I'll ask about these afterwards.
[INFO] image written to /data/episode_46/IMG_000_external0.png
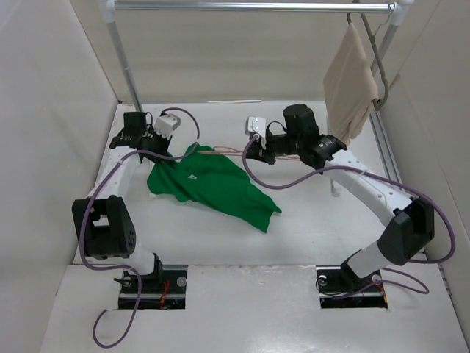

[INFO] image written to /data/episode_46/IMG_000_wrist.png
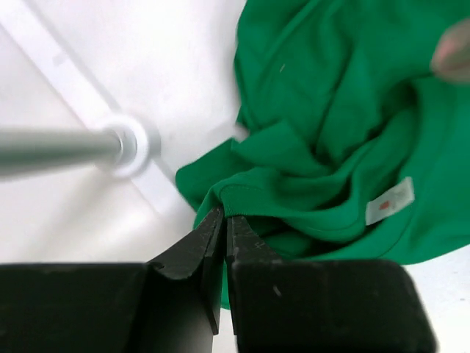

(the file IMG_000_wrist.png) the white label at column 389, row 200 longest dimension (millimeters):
39
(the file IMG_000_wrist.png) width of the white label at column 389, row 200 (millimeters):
16
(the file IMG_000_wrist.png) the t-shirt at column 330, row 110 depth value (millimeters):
206
